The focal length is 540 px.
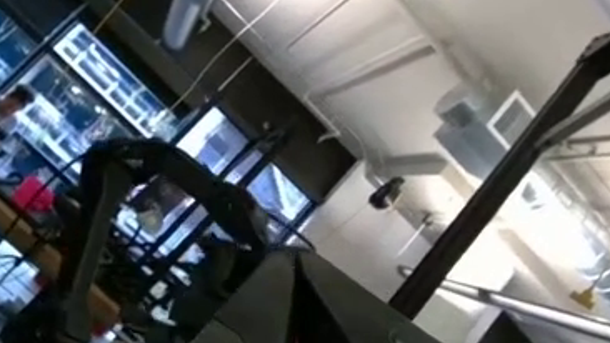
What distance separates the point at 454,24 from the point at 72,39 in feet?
7.328

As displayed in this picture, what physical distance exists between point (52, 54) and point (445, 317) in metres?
3.261

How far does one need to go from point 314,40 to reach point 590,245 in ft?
6.488

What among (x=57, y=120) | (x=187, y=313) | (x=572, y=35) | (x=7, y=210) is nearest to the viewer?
(x=187, y=313)

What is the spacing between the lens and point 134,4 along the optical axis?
3421 millimetres

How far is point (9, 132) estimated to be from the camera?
8.860 ft

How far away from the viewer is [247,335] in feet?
0.227

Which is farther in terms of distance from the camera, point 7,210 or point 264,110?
point 264,110

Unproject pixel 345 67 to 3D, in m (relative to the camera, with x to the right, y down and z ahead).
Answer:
(0.247, -0.662, 3.511)

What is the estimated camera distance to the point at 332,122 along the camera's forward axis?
4.190m

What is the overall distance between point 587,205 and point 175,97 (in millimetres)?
2537

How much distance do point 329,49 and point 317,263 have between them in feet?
11.356

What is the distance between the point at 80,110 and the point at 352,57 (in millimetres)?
1705

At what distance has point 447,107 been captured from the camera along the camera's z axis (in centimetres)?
277.3

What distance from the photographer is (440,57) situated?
2814 mm

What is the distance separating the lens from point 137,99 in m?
3.432

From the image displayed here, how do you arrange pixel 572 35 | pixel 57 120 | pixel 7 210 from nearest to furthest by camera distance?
pixel 7 210 → pixel 572 35 → pixel 57 120

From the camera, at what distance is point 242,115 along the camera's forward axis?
12.598ft

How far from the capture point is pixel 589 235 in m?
3.056

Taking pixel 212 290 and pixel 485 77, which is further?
pixel 485 77

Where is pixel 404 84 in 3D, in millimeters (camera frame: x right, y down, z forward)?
(568, -512, 3266)

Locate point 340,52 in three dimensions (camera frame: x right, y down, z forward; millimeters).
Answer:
(210, -739, 3420)

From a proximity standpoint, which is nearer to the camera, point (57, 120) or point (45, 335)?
point (45, 335)
